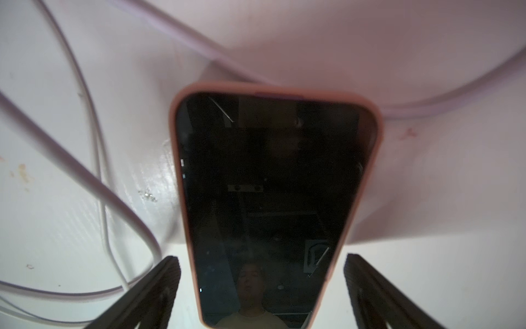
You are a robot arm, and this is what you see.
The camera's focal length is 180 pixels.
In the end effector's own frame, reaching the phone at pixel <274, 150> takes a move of 0.5 centimeters right, 5.8 centimeters up and 0.8 centimeters forward.
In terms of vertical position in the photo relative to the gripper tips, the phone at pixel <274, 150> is further up.
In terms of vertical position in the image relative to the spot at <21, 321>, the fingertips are further up.
